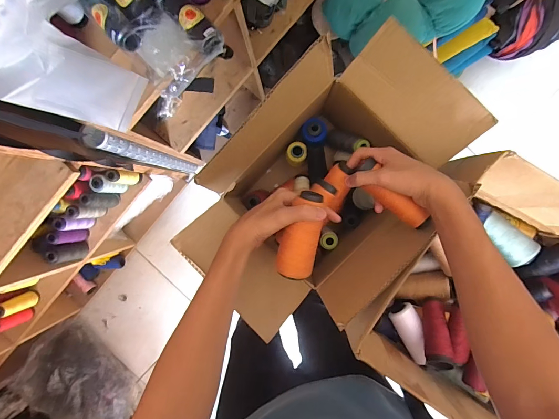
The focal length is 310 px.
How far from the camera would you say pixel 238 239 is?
37.7 centimetres

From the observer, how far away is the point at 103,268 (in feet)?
3.866

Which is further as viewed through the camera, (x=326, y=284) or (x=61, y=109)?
(x=326, y=284)

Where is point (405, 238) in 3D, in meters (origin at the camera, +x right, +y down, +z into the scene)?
(0.176, 0.040, 0.427)

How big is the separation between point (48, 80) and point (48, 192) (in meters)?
0.378

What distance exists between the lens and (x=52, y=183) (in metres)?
0.571

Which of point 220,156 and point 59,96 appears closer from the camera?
point 59,96

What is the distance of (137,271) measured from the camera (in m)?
1.237

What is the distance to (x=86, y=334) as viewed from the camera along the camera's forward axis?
1.206 meters

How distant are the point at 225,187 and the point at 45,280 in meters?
0.787

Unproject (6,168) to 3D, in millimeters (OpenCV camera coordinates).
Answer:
(-519, -78, 581)

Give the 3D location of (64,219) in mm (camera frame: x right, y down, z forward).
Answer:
(-553, 26, 787)

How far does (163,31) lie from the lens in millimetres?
529

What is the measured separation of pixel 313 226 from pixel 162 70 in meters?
0.388

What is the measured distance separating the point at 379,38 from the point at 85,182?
0.747 m

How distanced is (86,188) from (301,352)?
2.268 feet

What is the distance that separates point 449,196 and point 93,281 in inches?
50.99

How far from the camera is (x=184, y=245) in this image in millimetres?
471

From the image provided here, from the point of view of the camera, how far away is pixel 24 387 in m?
1.122

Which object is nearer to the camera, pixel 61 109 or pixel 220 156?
pixel 61 109

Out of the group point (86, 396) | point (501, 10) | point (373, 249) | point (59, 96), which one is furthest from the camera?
point (86, 396)

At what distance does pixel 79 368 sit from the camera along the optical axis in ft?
3.595

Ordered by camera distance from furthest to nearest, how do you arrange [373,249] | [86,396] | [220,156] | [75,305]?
[75,305] > [86,396] > [373,249] > [220,156]
